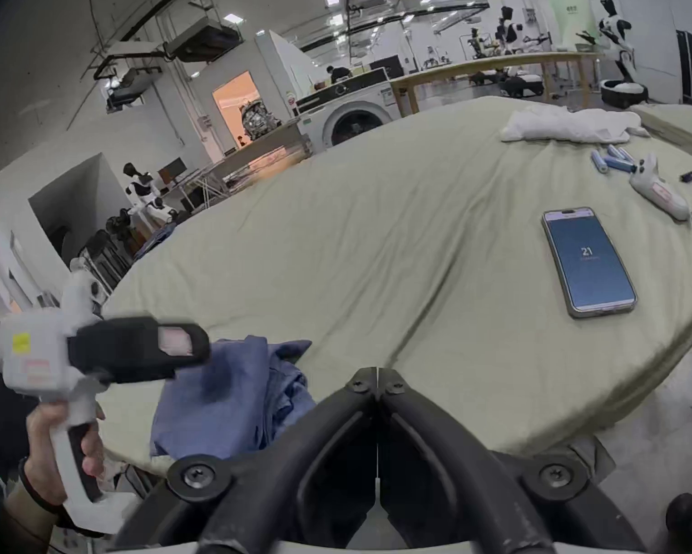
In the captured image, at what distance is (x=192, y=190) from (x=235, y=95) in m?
2.704

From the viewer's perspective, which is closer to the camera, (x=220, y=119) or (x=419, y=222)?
(x=419, y=222)

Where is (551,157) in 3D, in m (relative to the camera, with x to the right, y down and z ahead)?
(0.367, -0.212, 0.328)

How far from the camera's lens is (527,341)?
0.179 meters

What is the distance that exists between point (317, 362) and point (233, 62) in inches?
286.05

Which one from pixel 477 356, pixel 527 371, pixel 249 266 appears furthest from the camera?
pixel 249 266

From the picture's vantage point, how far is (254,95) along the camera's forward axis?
514.5cm

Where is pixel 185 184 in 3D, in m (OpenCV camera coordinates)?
(-3.595, -1.925, 4.791)

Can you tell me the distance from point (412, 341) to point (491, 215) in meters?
0.204

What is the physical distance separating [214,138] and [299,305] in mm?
7016

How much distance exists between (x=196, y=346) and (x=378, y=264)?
0.765 ft

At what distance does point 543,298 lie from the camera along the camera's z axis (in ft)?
0.637

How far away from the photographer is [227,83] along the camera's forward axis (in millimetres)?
4867

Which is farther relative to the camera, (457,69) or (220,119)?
(220,119)

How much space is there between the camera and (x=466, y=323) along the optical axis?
0.221 m

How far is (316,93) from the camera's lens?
4.235ft

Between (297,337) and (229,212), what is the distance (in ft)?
2.493

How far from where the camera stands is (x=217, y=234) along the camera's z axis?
0.746 m

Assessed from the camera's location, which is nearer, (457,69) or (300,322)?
(300,322)

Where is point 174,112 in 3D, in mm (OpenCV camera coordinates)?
(-4287, -3760, 4505)

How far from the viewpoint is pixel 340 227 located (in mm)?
447

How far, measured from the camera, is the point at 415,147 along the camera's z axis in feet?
1.977

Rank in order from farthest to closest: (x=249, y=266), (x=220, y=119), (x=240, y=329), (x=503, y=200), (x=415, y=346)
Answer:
1. (x=220, y=119)
2. (x=249, y=266)
3. (x=240, y=329)
4. (x=503, y=200)
5. (x=415, y=346)
